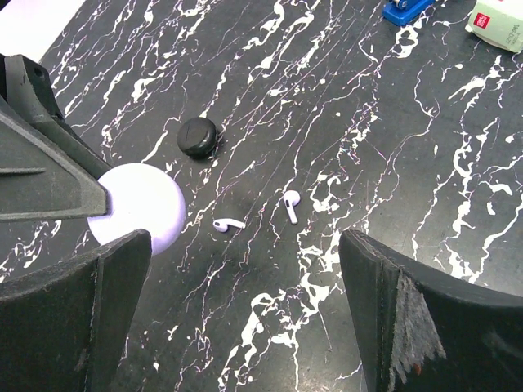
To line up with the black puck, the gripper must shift left.
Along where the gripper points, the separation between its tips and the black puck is 208 mm.
